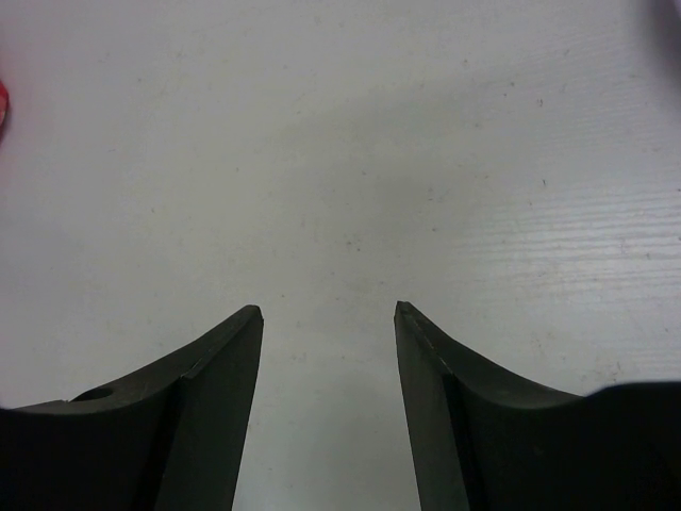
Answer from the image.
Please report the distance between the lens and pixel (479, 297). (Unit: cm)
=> ~21.6 cm
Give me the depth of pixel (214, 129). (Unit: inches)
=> ~12.2 in
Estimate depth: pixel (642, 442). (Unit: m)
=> ~0.031 m
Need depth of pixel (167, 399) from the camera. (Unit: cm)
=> ~7.1 cm
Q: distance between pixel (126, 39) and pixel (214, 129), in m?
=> ~0.154 m
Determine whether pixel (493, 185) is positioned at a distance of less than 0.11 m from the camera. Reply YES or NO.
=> NO
